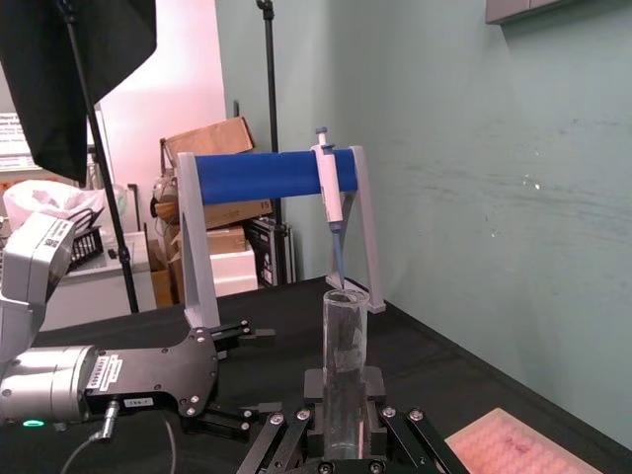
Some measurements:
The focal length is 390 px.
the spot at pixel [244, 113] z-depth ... 2.19 m
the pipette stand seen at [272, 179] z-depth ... 0.58 m
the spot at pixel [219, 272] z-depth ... 1.69 m
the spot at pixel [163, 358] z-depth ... 0.32 m
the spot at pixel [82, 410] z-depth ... 0.29 m
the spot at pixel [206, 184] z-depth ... 0.53 m
